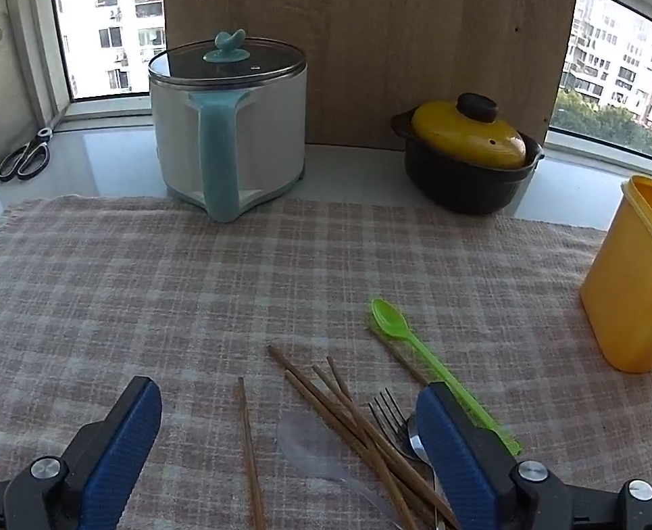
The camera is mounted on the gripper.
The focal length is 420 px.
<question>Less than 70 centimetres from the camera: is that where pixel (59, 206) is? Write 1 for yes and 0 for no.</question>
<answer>1</answer>
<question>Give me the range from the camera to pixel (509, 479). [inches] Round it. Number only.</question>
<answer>3</answer>
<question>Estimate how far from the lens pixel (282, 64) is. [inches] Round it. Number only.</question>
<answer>15</answer>
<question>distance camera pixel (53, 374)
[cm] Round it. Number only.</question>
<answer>27</answer>
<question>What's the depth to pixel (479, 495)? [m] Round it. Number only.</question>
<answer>0.07</answer>
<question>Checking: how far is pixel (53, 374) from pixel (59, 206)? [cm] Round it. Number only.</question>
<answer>24</answer>
